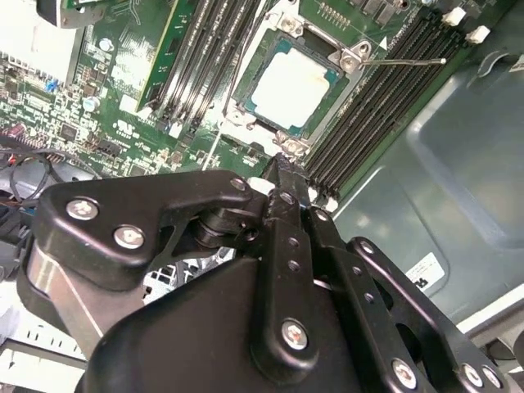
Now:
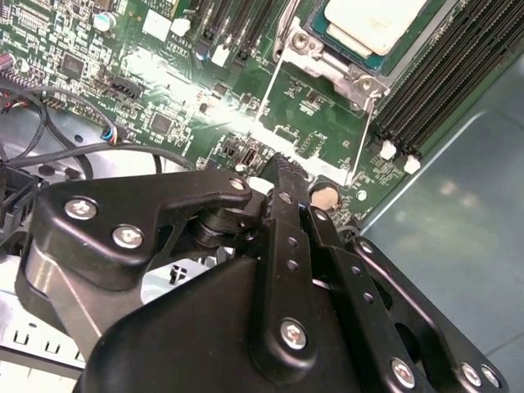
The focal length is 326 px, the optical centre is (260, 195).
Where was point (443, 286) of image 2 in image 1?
hidden
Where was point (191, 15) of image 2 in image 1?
[152, 103]
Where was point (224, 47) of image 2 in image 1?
[178, 124]
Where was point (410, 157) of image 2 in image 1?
[330, 199]
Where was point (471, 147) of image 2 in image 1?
[372, 194]
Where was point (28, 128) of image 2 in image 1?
[36, 173]
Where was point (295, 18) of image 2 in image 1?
[232, 101]
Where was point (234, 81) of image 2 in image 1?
[191, 142]
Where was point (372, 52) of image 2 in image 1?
[291, 125]
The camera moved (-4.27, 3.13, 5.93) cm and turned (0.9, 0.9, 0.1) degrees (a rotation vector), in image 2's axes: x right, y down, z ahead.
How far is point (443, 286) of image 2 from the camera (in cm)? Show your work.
Same point in image 1: hidden, so can't triangulate
Estimated depth ≈ 23.2 cm
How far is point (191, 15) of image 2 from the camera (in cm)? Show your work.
Same point in image 1: (152, 103)
Lens distortion: small
With the camera's turn undone = (152, 103) rotated by (-0.9, -0.9, -0.1) degrees = (147, 108)
Shift in y = 108 - 15 = 93 px
Pixels from centre = 108 - 195 = -87 px
Depth = (focal length * move down - pixels from centre * move ahead) / shift = (326 * 3.13 - (-87) * 5.93) / 93 = (1020.38 - (-515.91)) / 93 = 1536.29 / 93 = 16.5 cm
